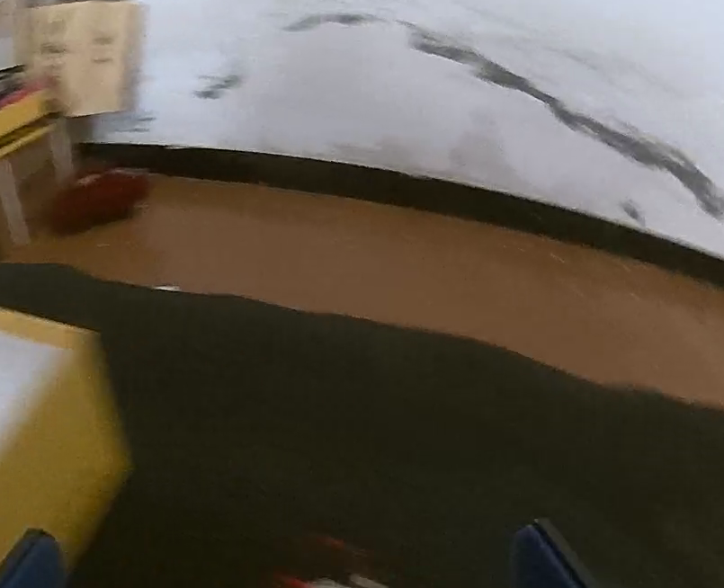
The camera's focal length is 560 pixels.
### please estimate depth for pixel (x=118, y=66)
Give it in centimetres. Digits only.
134.6

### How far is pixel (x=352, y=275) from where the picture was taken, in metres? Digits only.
1.304

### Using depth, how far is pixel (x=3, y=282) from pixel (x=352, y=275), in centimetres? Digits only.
90.9

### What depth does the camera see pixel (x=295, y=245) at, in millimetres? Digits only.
1379

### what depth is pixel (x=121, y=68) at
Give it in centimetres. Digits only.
135.8

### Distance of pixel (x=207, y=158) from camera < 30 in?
no

